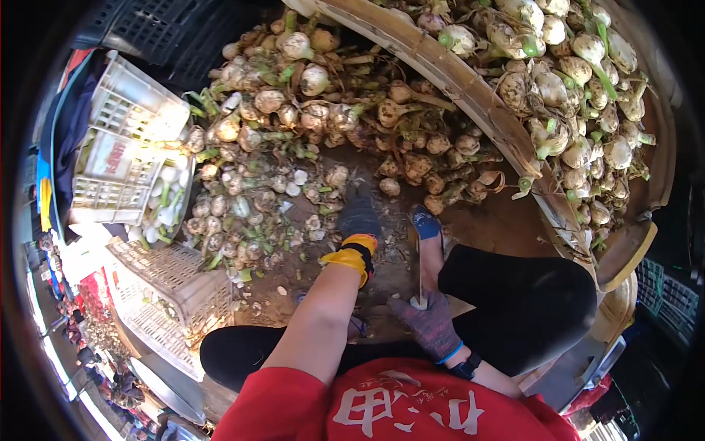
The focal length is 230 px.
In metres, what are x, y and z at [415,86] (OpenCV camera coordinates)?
(0.105, -0.294, 0.391)

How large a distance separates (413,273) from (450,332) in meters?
0.350

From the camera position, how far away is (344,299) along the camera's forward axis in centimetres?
33.3

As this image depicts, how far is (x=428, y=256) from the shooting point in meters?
0.547

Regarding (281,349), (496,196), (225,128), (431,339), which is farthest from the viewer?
(496,196)

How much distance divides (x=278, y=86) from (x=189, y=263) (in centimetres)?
61.0

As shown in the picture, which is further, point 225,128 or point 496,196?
point 496,196

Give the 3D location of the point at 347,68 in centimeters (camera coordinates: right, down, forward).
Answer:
(-3.4, -32.2, 36.9)

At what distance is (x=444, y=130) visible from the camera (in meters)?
0.468

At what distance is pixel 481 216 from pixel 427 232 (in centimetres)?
17.9

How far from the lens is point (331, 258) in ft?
1.372

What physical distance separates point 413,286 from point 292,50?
2.178 feet

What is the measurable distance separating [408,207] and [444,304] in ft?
1.117

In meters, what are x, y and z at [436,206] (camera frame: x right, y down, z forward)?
(0.180, -0.054, 0.536)

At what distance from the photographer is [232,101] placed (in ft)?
1.251

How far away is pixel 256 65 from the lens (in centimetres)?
26.3

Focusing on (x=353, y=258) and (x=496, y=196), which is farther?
(x=496, y=196)

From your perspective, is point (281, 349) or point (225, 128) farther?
point (225, 128)

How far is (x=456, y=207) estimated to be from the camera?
593mm

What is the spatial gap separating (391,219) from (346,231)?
0.166 m

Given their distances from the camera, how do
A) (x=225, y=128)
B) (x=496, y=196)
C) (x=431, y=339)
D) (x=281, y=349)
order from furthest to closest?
(x=496, y=196) > (x=225, y=128) > (x=431, y=339) > (x=281, y=349)

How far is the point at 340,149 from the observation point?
0.559m

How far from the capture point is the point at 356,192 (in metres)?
0.535
